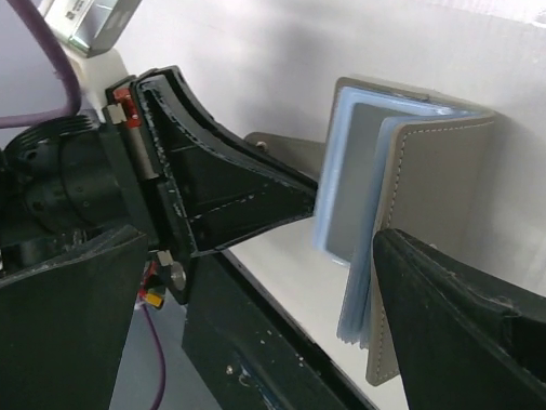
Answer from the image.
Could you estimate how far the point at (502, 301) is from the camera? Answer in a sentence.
The range from the camera to the point at (502, 301) is 8.0 centimeters.
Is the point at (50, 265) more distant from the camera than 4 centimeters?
Yes.
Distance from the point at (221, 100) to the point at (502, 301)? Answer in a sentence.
Measured point to point, the point at (502, 301) and the point at (221, 100) are 28.5 centimeters apart.
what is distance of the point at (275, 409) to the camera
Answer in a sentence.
The point at (275, 409) is at a depth of 33.5 centimeters.
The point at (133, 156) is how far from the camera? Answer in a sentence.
The depth of the point at (133, 156) is 20.0 centimeters.
